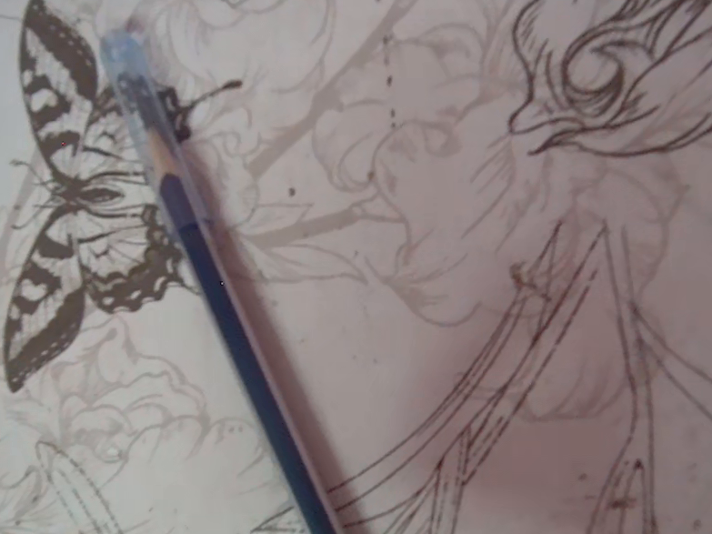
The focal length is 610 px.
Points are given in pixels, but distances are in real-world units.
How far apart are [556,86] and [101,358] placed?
118mm

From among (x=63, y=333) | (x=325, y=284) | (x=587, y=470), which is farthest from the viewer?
(x=63, y=333)

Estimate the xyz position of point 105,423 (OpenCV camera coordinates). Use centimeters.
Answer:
(-6.1, 3.6, 15.0)

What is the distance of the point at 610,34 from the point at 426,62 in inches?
1.38

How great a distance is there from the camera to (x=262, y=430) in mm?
132

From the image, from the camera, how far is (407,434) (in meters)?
0.123

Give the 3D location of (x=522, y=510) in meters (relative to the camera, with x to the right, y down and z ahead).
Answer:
(0.032, 0.044, 0.114)

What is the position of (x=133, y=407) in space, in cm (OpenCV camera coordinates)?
(-5.3, 3.2, 14.7)

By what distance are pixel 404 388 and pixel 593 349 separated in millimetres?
38

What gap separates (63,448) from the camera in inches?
6.05

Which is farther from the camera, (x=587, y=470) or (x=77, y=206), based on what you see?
(x=77, y=206)

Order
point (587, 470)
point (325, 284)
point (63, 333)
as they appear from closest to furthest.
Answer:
point (587, 470) < point (325, 284) < point (63, 333)

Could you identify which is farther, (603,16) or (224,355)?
(224,355)

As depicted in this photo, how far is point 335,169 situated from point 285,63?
0.083ft

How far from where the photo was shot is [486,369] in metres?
0.119

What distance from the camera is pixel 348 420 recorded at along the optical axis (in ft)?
0.420

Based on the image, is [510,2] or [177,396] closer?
[510,2]

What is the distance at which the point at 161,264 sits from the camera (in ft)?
0.482

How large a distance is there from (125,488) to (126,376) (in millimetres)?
25

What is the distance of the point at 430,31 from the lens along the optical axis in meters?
0.127

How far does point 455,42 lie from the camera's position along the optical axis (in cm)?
12.6

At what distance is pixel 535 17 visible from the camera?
0.120m

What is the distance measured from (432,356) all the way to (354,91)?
0.054 m
